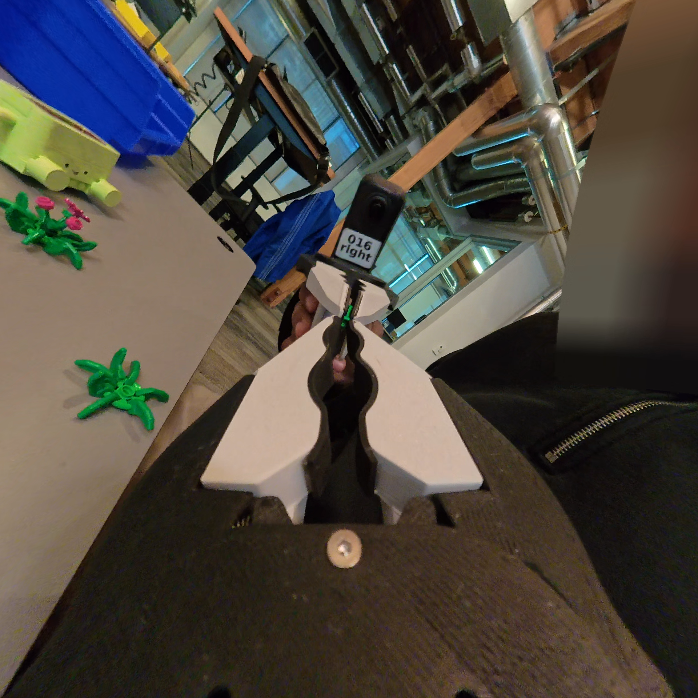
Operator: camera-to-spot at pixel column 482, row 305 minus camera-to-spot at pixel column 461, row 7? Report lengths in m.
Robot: 0.93
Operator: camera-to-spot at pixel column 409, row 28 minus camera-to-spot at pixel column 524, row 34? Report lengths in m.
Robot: 1.47
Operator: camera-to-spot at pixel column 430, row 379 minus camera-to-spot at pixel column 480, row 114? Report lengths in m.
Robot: -2.43
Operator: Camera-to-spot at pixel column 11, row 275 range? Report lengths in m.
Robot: 0.14
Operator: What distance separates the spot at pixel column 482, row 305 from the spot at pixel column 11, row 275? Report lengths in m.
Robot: 3.35
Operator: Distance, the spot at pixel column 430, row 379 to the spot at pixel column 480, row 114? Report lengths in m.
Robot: 3.36
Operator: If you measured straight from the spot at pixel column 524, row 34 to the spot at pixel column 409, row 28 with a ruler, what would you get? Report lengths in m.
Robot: 2.25
